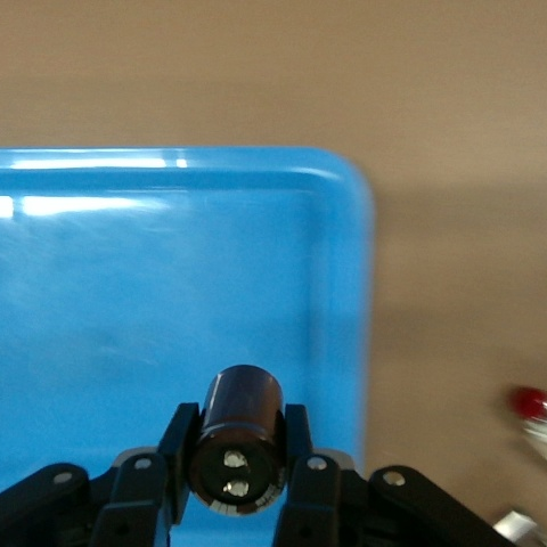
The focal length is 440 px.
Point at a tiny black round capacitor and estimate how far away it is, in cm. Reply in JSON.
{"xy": [237, 460], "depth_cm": 12.5}
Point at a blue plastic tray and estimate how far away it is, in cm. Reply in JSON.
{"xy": [83, 285], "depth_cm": 29.2}
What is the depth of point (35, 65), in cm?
26.7
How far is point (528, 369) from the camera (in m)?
0.308
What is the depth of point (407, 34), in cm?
26.7
